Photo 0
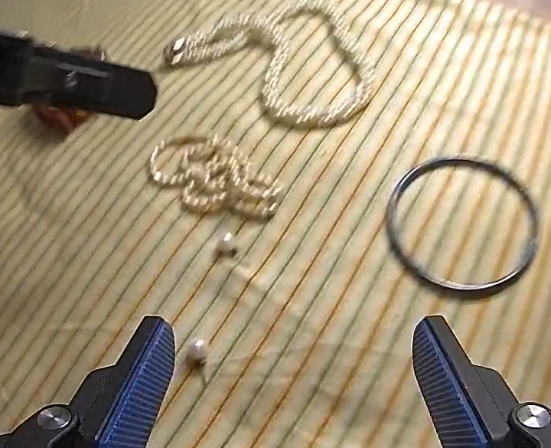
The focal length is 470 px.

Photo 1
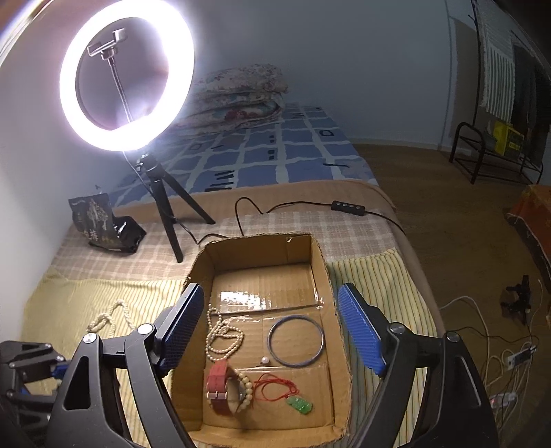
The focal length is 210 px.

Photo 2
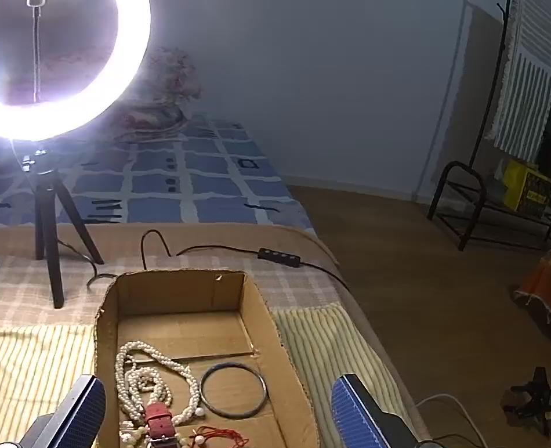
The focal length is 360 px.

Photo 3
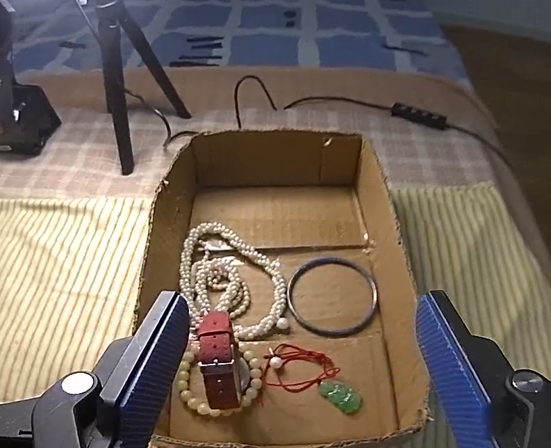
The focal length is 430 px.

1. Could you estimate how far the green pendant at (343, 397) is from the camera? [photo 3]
26.8 cm
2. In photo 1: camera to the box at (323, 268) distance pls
24.7 cm
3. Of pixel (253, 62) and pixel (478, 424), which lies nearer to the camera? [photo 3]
Pixel (478, 424)
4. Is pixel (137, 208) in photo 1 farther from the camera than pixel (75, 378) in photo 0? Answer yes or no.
Yes
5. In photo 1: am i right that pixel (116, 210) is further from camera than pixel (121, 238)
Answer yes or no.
Yes
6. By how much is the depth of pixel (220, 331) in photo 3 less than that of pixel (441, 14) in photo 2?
132.9 cm
